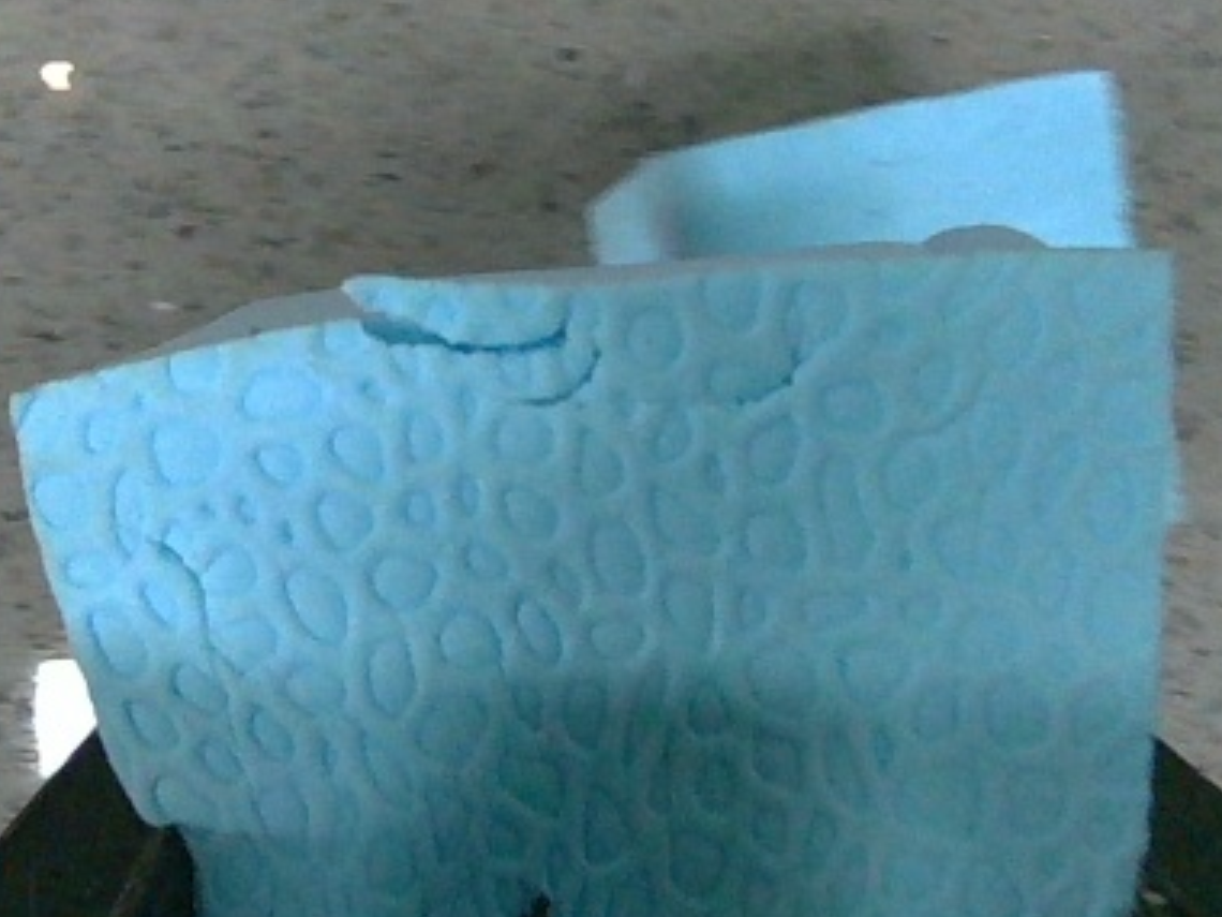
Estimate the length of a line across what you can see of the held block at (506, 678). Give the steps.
Real size ≈ 5.6 cm
Endpoints: (91, 678), (1156, 678)
Size in the image = 1156 - 91 = 1065 px
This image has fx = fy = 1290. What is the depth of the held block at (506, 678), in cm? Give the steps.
Depth = focal length * real size / size in the image = 1290 * 5.6 / 1065 = 6.8 cm
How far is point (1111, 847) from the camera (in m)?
0.068
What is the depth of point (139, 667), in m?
0.070
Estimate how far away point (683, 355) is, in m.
0.066
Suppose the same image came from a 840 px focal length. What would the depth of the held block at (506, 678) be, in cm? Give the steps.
Depth = focal length * real size / size in the image = 840 * 5.6 / 1065 = 4.4 cm
